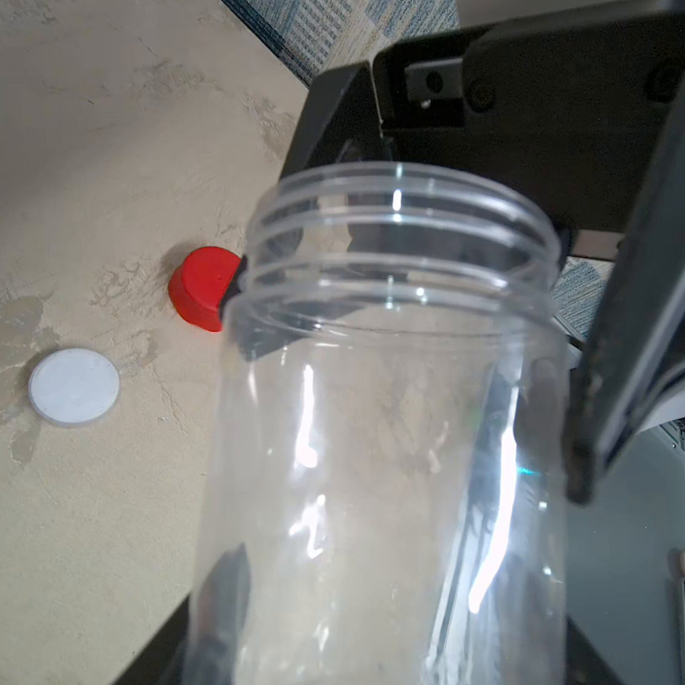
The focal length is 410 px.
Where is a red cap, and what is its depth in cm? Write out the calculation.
Pixel: (203, 285)
Edge pixels: (190, 324), (211, 246)
Span in pixels = sqrt((211 - 190)^2 + (324 - 246)^2) = 81 px
Real span: about 7.0 cm
Depth = focal length * real span / span in pixels = 410 * 7.0 / 81 = 35.4 cm
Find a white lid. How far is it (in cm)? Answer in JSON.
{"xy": [72, 389], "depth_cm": 29.0}
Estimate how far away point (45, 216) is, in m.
0.329
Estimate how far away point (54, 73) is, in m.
0.376
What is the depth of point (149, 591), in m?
0.282
